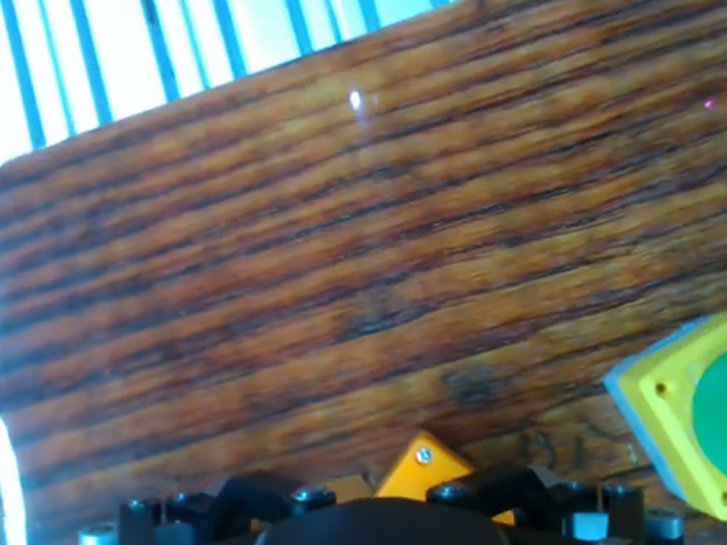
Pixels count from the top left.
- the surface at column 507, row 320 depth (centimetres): 39.2
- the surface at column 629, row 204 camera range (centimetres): 39.2
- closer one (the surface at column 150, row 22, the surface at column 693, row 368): surface at column 693, row 368
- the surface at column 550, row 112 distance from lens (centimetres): 40.2
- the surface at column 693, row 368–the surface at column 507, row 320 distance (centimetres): 10.2
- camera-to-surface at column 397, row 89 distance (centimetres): 41.0
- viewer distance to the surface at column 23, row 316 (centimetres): 41.4
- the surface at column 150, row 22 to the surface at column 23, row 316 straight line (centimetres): 17.9
